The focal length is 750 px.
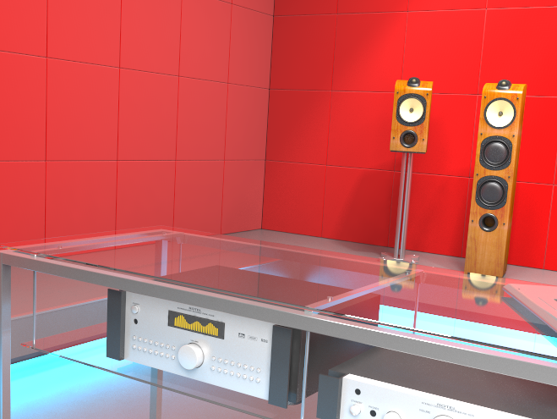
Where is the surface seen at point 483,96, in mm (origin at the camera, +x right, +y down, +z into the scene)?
(1083, -595, 4002)

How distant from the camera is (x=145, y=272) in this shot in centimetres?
142

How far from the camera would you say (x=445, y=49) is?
15.3ft

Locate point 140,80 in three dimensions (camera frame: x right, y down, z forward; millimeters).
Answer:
(-775, -720, 4257)

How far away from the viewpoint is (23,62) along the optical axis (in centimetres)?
357

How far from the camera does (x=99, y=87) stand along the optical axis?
157 inches

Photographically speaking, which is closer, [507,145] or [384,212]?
[507,145]

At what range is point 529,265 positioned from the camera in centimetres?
447

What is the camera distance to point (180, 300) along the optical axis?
4.44ft

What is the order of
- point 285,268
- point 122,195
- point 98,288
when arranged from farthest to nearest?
point 122,195
point 98,288
point 285,268

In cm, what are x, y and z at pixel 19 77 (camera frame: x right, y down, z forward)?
(-122, -62, 356)

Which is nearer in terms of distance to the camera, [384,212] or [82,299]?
[82,299]

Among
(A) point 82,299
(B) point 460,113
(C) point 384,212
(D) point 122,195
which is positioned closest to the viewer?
(A) point 82,299

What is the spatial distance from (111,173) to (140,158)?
25cm

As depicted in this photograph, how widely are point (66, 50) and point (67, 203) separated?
0.77 metres

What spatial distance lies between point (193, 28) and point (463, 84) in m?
1.68

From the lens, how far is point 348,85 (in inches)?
198

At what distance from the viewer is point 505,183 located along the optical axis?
3.99 metres

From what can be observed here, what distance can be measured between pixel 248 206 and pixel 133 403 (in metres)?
2.83

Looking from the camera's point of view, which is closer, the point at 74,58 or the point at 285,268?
the point at 285,268

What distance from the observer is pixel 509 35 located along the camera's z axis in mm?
4471

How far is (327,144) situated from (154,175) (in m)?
1.31

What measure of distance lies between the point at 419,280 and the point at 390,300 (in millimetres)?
217
